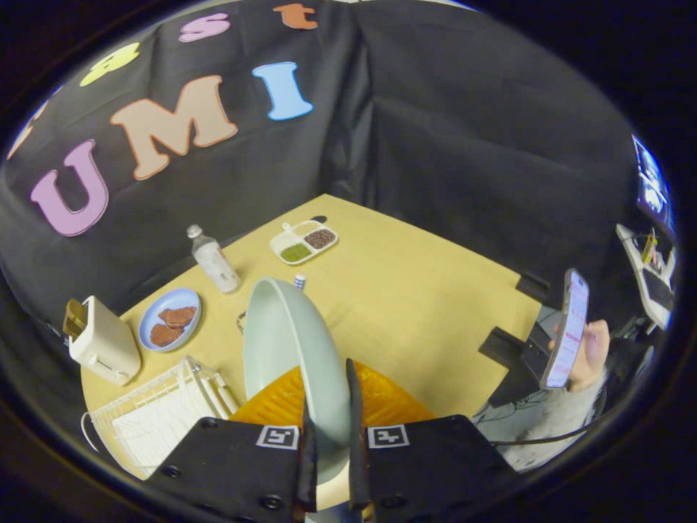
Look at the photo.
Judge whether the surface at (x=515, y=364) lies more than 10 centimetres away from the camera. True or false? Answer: True.
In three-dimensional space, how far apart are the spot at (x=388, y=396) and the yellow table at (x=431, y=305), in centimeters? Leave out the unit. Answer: 37.4
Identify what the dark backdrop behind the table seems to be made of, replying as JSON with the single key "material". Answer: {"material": "fabric"}
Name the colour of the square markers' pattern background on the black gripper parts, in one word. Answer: White
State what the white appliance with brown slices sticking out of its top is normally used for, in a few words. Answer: Toasting bread
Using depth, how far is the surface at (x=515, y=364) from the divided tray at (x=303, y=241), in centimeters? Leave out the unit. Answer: 60.6
